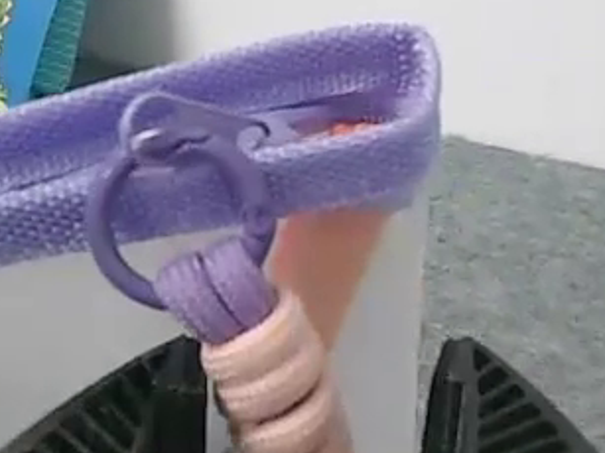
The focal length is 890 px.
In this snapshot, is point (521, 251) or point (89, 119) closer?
point (89, 119)

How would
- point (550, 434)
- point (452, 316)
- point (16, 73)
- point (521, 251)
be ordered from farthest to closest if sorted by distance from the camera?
point (16, 73), point (521, 251), point (452, 316), point (550, 434)

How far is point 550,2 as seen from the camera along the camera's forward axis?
1.593 feet

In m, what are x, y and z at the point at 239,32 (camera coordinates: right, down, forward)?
(-0.043, -0.133, 0.603)

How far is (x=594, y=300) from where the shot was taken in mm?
415

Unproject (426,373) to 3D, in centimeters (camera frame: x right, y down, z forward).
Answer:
(5.2, 6.2, 37.8)

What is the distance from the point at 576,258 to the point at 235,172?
1.179ft

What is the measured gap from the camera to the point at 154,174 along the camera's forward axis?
114 millimetres

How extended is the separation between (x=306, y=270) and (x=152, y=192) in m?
0.026

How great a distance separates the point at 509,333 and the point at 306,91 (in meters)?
0.295

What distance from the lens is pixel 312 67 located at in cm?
12.5

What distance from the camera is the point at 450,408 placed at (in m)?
0.126

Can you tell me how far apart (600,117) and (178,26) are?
0.296m

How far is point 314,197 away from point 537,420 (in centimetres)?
3.9

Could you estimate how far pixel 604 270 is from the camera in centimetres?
43.4

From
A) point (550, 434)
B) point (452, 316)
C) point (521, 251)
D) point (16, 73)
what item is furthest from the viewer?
point (16, 73)

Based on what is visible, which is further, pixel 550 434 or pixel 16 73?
pixel 16 73

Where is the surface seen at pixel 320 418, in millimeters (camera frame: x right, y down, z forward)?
(2, 24, 110)

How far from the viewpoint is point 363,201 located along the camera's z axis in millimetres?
120

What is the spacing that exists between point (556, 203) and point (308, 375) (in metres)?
0.400

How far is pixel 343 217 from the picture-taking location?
0.124m

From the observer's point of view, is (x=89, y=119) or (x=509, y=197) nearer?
(x=89, y=119)

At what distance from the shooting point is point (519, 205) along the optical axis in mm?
485
